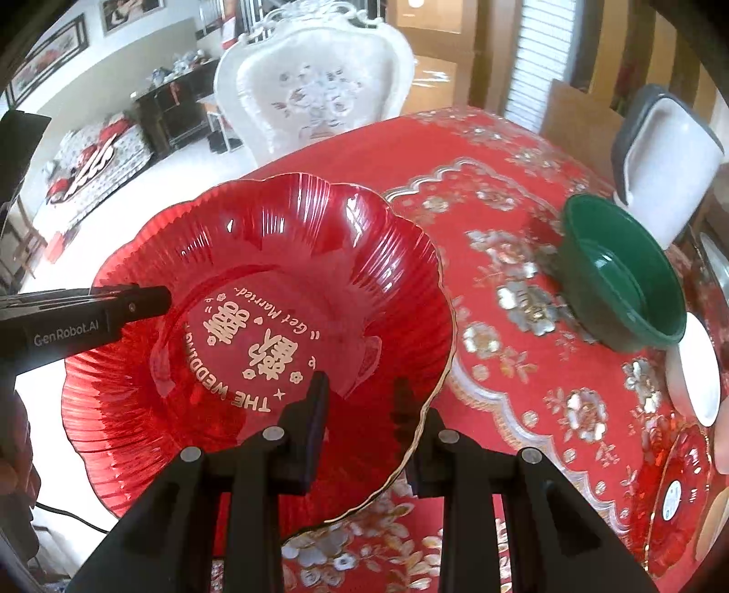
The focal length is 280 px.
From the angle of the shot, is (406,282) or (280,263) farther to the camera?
(280,263)

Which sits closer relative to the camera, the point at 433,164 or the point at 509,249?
the point at 509,249

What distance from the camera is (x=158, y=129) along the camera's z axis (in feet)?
5.960

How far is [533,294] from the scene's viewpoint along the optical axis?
20.8cm

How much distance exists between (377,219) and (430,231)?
0.116 m

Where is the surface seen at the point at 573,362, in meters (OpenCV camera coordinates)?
(0.169, 0.042, 0.175)

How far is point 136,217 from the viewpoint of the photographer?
1530 mm

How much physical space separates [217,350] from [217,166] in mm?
2250

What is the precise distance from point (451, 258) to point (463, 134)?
0.299m

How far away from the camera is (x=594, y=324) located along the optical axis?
0.559 feet

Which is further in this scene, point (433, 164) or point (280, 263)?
point (433, 164)

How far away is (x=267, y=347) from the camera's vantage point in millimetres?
143

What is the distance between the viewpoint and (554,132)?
0.605m

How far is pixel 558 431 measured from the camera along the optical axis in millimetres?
149

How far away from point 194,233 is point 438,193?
0.242 meters

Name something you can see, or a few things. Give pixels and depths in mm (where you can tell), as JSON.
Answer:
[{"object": "red flowered cloth", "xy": [514, 214], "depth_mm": 263}, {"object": "white chair", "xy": [314, 96], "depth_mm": 529}, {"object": "green bowl", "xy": [624, 278]}, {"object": "white dish", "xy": [696, 378]}]

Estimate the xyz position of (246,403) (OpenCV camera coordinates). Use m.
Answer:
(-0.059, 0.048, 0.131)

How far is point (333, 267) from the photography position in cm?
16.1
